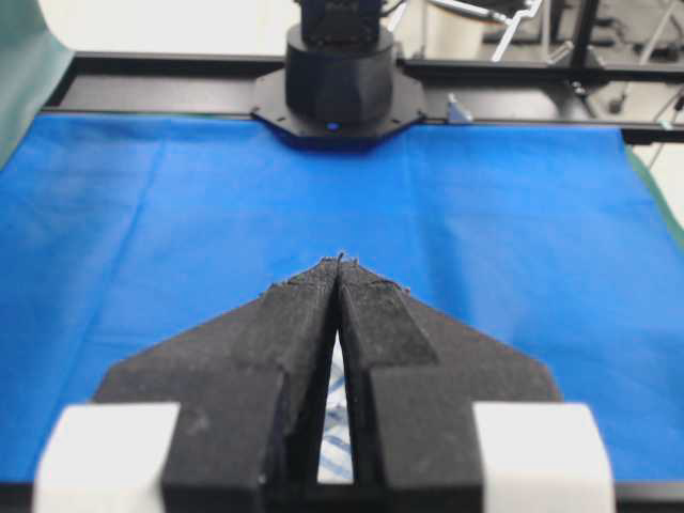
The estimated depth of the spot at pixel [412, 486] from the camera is 7.6 centimeters.
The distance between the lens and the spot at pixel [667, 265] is 59.6 centimeters.
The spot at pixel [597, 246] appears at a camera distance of 62.4 centimeters.
